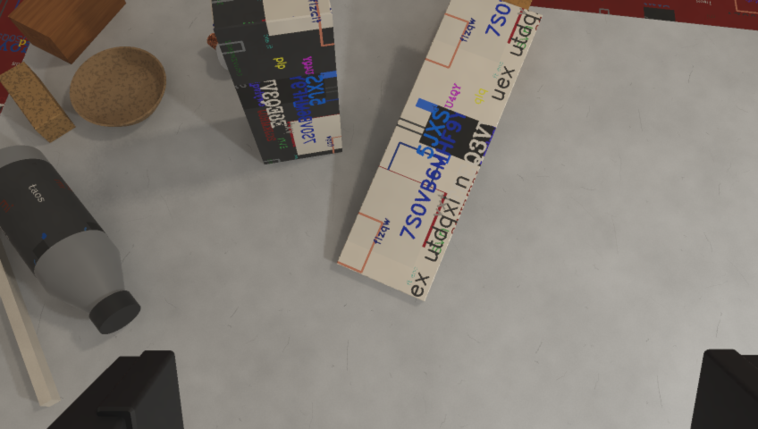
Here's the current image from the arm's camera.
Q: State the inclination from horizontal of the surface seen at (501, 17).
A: 14°
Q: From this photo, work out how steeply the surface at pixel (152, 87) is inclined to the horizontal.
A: 0°
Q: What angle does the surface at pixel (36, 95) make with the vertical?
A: 90°
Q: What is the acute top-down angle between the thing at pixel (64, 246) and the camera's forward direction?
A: 47°
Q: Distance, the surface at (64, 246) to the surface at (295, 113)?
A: 18.0 cm
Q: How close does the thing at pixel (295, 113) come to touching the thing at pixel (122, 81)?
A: 7.5 cm
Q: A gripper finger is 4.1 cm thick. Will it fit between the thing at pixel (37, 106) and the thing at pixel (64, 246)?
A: No
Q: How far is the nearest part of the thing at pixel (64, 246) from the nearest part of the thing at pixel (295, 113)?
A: 12.5 cm
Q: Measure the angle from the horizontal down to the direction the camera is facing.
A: 69°
